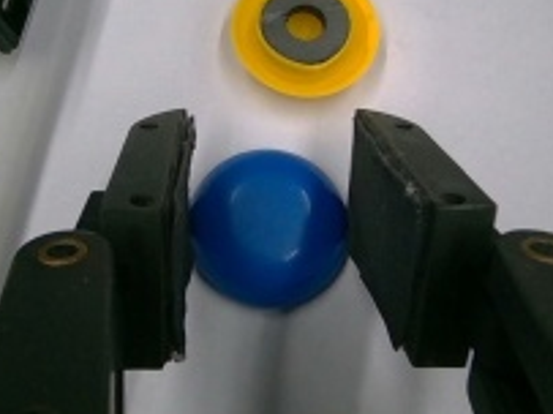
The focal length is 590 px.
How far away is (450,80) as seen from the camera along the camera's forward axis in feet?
0.399

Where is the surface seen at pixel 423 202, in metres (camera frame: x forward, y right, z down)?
(0.076, 0.018, -0.001)

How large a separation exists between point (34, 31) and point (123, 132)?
0.031m

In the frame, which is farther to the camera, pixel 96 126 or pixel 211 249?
pixel 96 126

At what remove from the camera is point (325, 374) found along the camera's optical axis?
0.105 metres

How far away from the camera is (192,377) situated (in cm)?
10.4

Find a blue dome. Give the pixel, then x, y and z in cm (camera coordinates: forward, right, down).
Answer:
(271, 230), at (9.3, -0.1, 0.3)

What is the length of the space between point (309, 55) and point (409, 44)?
0.025 metres

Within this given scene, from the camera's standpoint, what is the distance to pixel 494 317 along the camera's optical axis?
76mm

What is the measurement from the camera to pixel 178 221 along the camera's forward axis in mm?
83

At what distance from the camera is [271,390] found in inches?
4.09

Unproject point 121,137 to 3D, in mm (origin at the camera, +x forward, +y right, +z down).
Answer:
(114, -31, -14)

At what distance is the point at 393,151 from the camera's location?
89 mm

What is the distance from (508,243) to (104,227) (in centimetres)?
5.0

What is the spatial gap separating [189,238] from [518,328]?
0.048 meters

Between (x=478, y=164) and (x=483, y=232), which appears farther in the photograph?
(x=478, y=164)

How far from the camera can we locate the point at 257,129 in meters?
0.116
